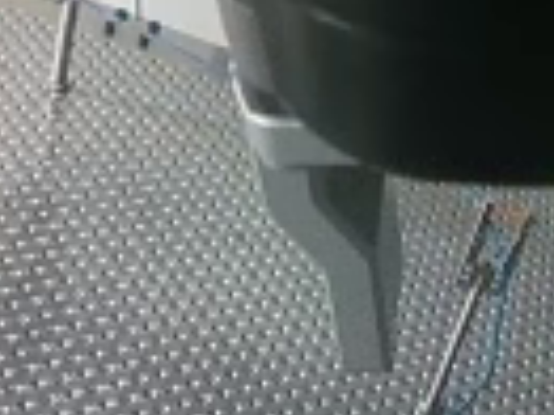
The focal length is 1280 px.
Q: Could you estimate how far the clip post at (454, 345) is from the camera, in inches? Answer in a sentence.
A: The clip post at (454, 345) is at a depth of 32.4 inches.
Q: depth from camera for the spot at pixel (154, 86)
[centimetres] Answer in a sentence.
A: Relative to the camera, the spot at pixel (154, 86) sits at a depth of 111.2 centimetres.
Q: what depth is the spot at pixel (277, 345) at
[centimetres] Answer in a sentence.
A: Along the camera's viewing axis, the spot at pixel (277, 345) is 86.9 centimetres out.
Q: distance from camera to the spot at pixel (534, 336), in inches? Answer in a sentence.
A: Relative to the camera, the spot at pixel (534, 336) sits at a depth of 37.3 inches.
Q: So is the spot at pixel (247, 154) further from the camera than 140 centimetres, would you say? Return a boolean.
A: false
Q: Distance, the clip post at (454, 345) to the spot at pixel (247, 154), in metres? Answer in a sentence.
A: The clip post at (454, 345) and the spot at pixel (247, 154) sit about 0.301 metres from each other.
